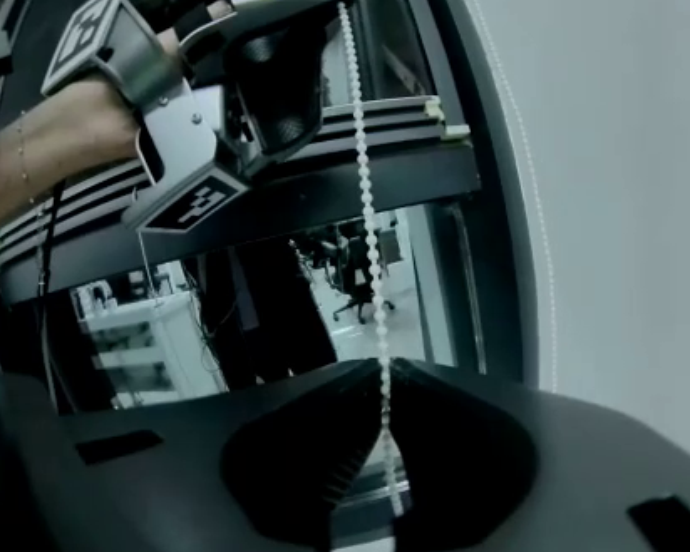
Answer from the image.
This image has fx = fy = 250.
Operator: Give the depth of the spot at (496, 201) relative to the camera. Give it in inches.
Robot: 11.0 inches
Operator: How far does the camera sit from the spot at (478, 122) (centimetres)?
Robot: 25.3 centimetres
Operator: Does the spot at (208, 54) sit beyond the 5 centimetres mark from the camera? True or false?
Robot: true
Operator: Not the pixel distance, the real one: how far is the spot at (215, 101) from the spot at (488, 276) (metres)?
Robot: 0.384 metres
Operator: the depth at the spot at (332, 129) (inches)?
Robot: 10.1 inches
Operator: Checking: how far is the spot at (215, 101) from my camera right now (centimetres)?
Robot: 10.0 centimetres
